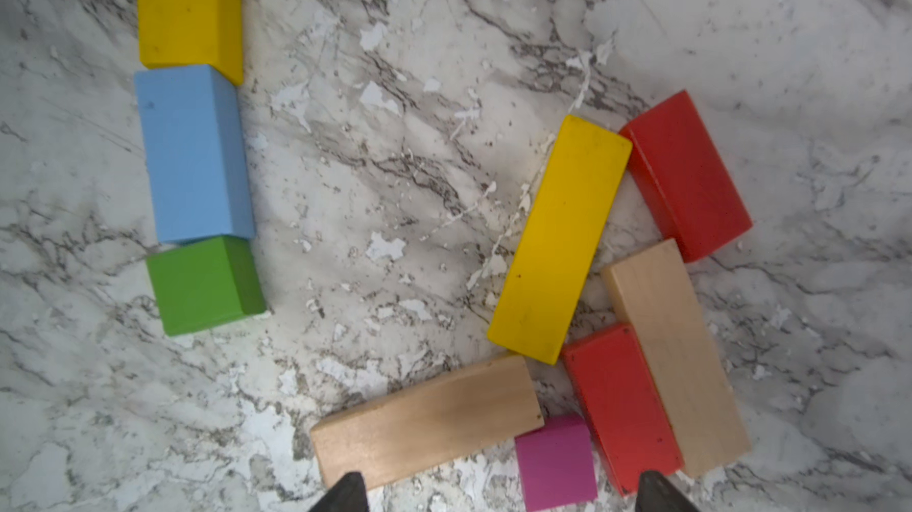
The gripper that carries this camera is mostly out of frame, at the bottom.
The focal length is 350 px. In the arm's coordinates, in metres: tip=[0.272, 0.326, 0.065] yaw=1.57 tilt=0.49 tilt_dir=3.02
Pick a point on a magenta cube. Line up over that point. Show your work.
Magenta cube: pixel (556, 447)
Going straight down, the gripper lands at: (486, 437)
Offset right in the picture ≈ 0.028 m
Offset up in the picture ≈ -0.004 m
Picture right, in the arm's axes = (cos(yaw), sin(yaw)) = (cos(1.57), sin(1.57)) = (0.001, 1.000)
Picture up, in the arm's axes = (-sin(yaw), cos(yaw)) = (-1.000, 0.001)
Move = offset right × picture right + offset up × picture up = 0.028 × (0.001, 1.000) + (-0.004) × (-1.000, 0.001) = (0.004, 0.028) m
New position = tip + move = (0.272, 0.326) + (0.004, 0.028) = (0.276, 0.354) m
Distance to move = √(0.004² + 0.028²) = 0.028 m
Already lined up (within 0.02 m)? 0.028 ≥ 0.02, so no
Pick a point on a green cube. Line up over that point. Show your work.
Green cube: pixel (205, 277)
Going straight down, the gripper lands at: (486, 437)
Offset right in the picture ≈ -0.108 m
Offset up in the picture ≈ 0.059 m
Picture right, in the arm's axes = (cos(yaw), sin(yaw)) = (cos(1.57), sin(1.57)) = (0.001, 1.000)
Picture up, in the arm's axes = (-sin(yaw), cos(yaw)) = (-1.000, 0.001)
Move = offset right × picture right + offset up × picture up = -0.108 × (0.001, 1.000) + 0.059 × (-1.000, 0.001) = (-0.059, -0.108) m
New position = tip + move = (0.272, 0.326) + (-0.059, -0.108) = (0.213, 0.218) m
Distance to move = √((-0.059)² + (-0.108)²) = 0.123 m
Already lined up (within 0.02 m)? 0.123 ≥ 0.02, so no
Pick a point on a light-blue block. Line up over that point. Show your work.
Light-blue block: pixel (188, 99)
Going straight down, the gripper lands at: (486, 437)
Offset right in the picture ≈ -0.114 m
Offset up in the picture ≈ 0.122 m
Picture right, in the arm's axes = (cos(yaw), sin(yaw)) = (cos(1.57), sin(1.57)) = (0.001, 1.000)
Picture up, in the arm's axes = (-sin(yaw), cos(yaw)) = (-1.000, 0.001)
Move = offset right × picture right + offset up × picture up = -0.114 × (0.001, 1.000) + 0.122 × (-1.000, 0.001) = (-0.122, -0.114) m
New position = tip + move = (0.272, 0.326) + (-0.122, -0.114) = (0.150, 0.212) m
Distance to move = √((-0.122)² + (-0.114)²) = 0.167 m
Already lined up (within 0.02 m)? 0.167 ≥ 0.02, so no
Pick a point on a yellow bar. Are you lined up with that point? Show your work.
Yellow bar: pixel (590, 156)
Going straight down, the gripper lands at: (486, 437)
Offset right in the picture ≈ 0.041 m
Offset up in the picture ≈ 0.105 m
Picture right, in the arm's axes = (cos(yaw), sin(yaw)) = (cos(1.57), sin(1.57)) = (0.001, 1.000)
Picture up, in the arm's axes = (-sin(yaw), cos(yaw)) = (-1.000, 0.001)
Move = offset right × picture right + offset up × picture up = 0.041 × (0.001, 1.000) + 0.105 × (-1.000, 0.001) = (-0.105, 0.041) m
New position = tip + move = (0.272, 0.326) + (-0.105, 0.041) = (0.167, 0.367) m
Distance to move = √((-0.105)² + 0.041²) = 0.113 m
Lined up (within 0.02 m)? 0.113 ≥ 0.02, so no
